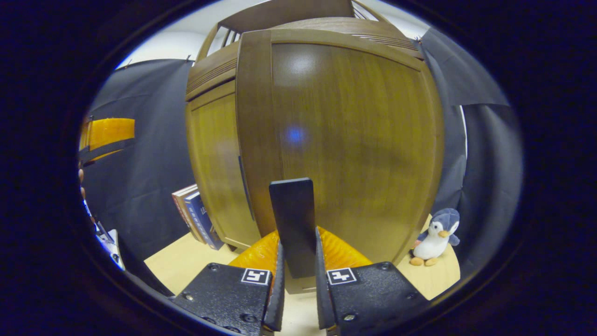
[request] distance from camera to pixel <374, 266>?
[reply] Around 63 millimeters.
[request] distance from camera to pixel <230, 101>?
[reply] Around 243 millimeters.
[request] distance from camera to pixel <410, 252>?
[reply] Around 359 millimeters.
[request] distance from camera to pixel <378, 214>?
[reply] Around 236 millimeters.
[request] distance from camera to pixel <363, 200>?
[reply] Around 238 millimeters.
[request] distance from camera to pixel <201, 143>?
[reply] Around 296 millimeters.
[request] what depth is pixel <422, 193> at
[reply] Around 193 millimeters.
